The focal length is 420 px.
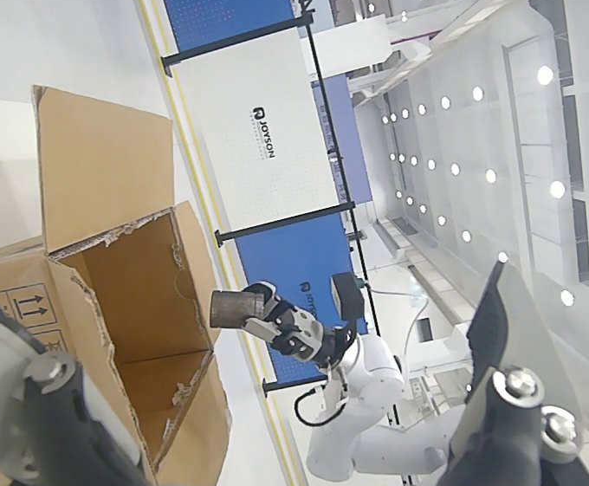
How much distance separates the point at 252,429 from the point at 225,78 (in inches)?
106.96

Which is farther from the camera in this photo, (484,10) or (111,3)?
(484,10)

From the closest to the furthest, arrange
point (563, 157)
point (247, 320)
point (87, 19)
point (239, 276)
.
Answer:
point (247, 320) → point (87, 19) → point (239, 276) → point (563, 157)

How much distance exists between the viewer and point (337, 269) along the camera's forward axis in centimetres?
348.4

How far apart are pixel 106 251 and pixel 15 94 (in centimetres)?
121.5

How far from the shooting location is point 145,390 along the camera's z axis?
0.547 metres

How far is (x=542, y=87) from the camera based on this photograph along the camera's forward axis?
5061 mm

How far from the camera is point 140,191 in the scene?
0.462 meters

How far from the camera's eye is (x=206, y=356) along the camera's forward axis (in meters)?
0.619

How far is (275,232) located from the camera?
3.434 meters

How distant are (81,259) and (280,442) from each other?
12.436 ft

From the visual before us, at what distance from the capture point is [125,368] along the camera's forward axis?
63.5 cm

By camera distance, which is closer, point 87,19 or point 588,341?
point 87,19

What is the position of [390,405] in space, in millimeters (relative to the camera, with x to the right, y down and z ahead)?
(152, 256, 650)

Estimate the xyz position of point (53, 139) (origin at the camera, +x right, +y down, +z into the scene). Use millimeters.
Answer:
(-174, -75, 297)

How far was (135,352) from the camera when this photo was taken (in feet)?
2.138

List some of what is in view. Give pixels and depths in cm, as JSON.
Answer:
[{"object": "box", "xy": [130, 273], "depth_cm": 61.9}]

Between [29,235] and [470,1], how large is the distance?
637.9cm
